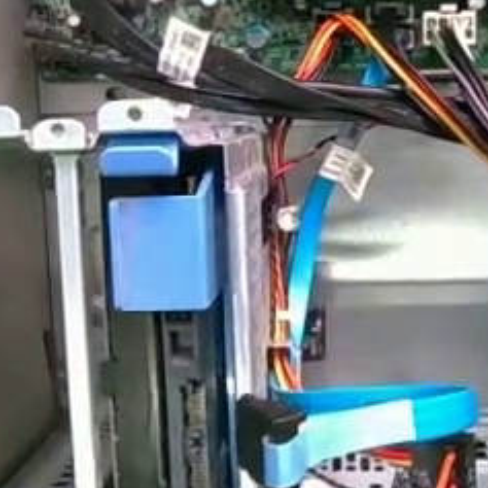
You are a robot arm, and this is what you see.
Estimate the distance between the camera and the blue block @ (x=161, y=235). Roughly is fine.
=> 18cm.
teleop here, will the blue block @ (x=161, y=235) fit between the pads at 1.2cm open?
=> No.
